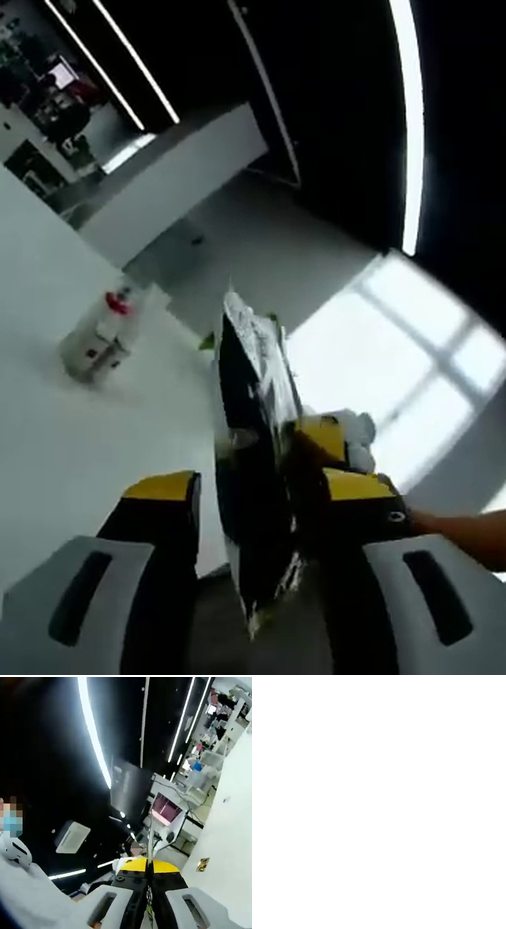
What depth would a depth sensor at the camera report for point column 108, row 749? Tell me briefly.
Around 7.7 feet.
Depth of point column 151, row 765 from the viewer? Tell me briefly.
Somewhere near 14.6 feet.
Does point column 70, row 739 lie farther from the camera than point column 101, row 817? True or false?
false
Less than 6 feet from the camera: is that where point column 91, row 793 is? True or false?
false
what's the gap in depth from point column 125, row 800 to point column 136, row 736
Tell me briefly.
Estimated 5.5 feet.
